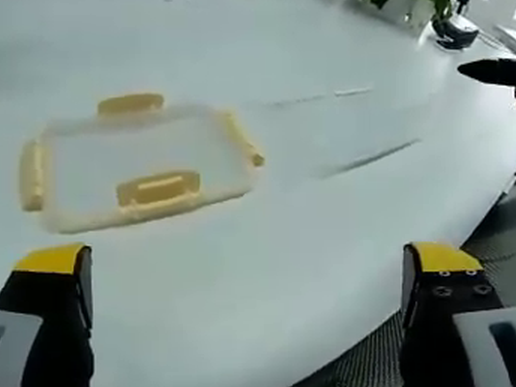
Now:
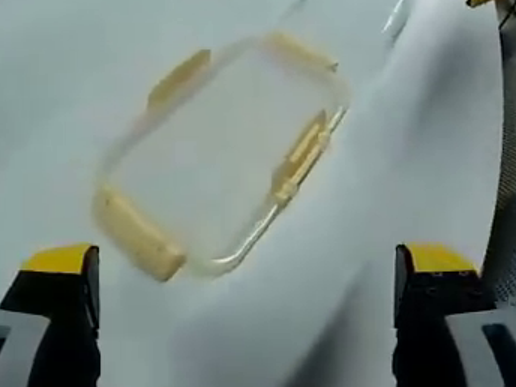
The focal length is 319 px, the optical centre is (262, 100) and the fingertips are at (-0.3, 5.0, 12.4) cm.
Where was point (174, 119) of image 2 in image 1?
[116, 134]
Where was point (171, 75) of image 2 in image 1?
[122, 99]
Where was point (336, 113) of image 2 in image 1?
[228, 191]
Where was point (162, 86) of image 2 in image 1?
[112, 102]
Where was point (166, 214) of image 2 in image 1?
[58, 178]
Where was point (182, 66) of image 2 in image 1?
[133, 96]
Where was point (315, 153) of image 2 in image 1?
[181, 204]
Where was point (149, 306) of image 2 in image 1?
[6, 218]
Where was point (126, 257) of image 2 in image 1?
[17, 183]
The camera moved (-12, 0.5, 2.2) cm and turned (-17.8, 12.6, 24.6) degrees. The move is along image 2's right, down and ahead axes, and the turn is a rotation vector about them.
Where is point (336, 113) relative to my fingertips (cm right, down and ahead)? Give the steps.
In image 1: (228, 191)
Lens distortion: small
Without the rotation = (228, 191) rotated by (17.8, -12.6, -24.6) degrees = (180, 114)
Disparity in x = 180 - 336 = -156 px
Pixels from centre = 180 - 262 = -82 px
Depth = (focal length × move right - pixels from centre × move ahead) / disparity = (319 × (-12) - (-82) × 2.2) / (-156) = (-3828 - (-180.4)) / (-156) = -3647.6 / (-156) = 23.4 cm
Right of the camera ≈ 5.6 cm
Down from the camera ≈ 0.9 cm
From the fingertips = (right, down, depth) - fingertips = (5.6, 0.9, 23.4) - (-0.3, 5.0, 12.4) = (5.9, -4.1, 11.0) cm
Would the fingertips close on that exact spot? no
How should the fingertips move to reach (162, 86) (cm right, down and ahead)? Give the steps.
In image 1: (112, 102)
Lens distortion: too large to triangulate
Depth by eye ≈ 19.6 cm
Right of the camera ≈ -6.3 cm
Down from the camera ≈ -0.9 cm
From the fingertips = (right, down, depth) - fingertips = (-6.3, -0.9, 19.6) - (-0.3, 5.0, 12.4) = (-6.0, -5.9, 7.2) cm
Would the fingertips close on that exact spot? no
